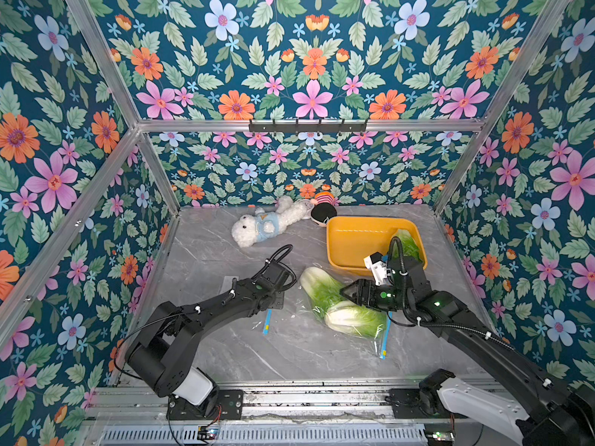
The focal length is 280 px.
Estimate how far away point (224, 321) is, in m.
0.55
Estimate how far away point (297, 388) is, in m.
0.78
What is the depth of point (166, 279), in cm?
101.1
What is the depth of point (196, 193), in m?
1.20
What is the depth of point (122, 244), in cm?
91.8
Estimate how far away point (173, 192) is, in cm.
119.8
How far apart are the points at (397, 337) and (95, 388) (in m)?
0.90
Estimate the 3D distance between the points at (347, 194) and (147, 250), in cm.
85.4
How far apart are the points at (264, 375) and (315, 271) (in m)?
0.35
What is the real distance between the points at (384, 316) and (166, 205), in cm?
99.0
